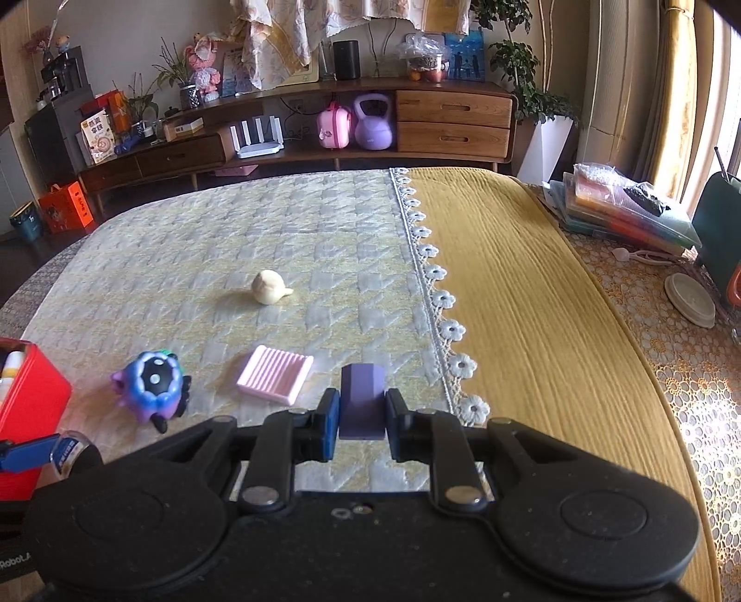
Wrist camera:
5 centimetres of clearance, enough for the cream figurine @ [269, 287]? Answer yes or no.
yes

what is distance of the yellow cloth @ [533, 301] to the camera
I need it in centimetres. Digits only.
28.0

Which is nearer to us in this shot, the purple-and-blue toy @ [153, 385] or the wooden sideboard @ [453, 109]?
purple-and-blue toy

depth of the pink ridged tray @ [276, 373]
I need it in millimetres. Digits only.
236

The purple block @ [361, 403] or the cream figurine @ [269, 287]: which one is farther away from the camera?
cream figurine

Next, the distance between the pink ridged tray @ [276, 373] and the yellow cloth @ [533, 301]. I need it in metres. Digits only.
0.223

